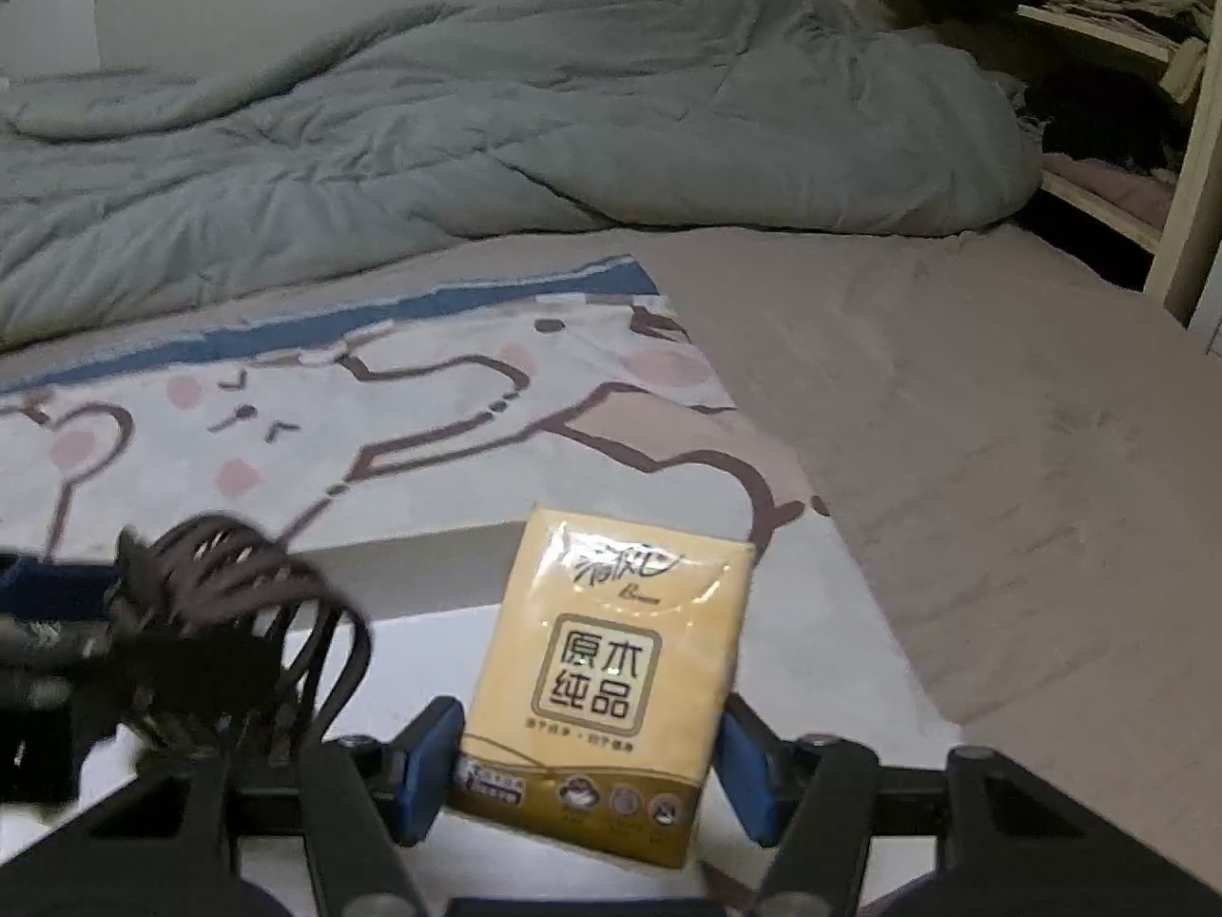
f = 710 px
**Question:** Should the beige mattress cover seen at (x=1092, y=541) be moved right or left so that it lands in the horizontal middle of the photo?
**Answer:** left

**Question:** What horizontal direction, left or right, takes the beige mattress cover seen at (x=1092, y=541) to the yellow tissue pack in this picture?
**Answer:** left

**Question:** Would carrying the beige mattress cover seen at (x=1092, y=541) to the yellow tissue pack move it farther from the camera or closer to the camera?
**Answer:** closer

